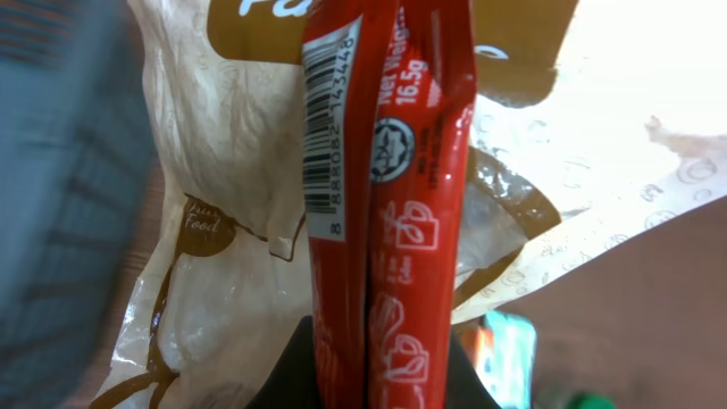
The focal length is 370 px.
The point at (30,314) appears at a camera distance of thirty-nine centimetres.
Of the point at (30,266) and the point at (667,235), the one with the larger depth is the point at (667,235).
From the viewpoint of this photo, the point at (17,108) is forty-two centimetres away.
The z-distance from the camera to the point at (686,224) is sixty-seven centimetres.
The distance of the point at (30,314) from the point at (30,266) is about five centimetres.
The camera is separated from the point at (105,320) by forty-one centimetres.
A straight line from the point at (105,320) to the point at (667,235) would be eighty-seven centimetres long.
The photo places the point at (94,31) at a depth of forty-six centimetres.
